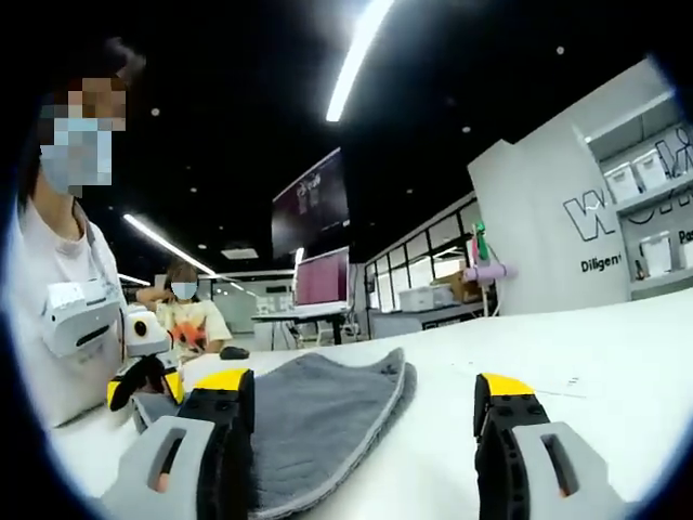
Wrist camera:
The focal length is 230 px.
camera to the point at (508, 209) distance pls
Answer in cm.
222.6 centimetres.
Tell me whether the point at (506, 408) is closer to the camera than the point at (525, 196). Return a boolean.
True
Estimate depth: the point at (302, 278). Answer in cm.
111.0 centimetres.
